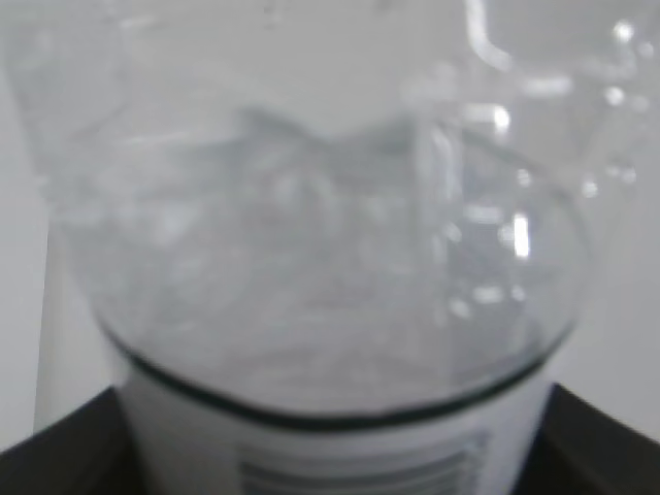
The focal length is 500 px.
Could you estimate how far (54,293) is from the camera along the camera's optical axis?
0.435 metres

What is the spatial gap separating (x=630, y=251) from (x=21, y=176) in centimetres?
46.8

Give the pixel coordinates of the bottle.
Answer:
(330, 258)

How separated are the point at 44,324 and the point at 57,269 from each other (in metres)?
0.047

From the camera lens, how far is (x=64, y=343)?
0.407m

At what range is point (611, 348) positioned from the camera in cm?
29.8

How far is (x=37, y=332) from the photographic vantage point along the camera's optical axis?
427 millimetres

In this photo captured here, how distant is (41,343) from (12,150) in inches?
6.40

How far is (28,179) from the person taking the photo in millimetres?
432

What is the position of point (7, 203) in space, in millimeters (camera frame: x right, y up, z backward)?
(-262, 20, -413)

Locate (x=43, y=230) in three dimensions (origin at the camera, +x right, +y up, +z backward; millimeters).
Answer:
(-253, -2, -447)

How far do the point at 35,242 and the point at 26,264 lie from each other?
2.6 centimetres

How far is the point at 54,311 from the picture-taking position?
16.88 inches

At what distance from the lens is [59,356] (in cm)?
40.4

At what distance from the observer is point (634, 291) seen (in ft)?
0.999
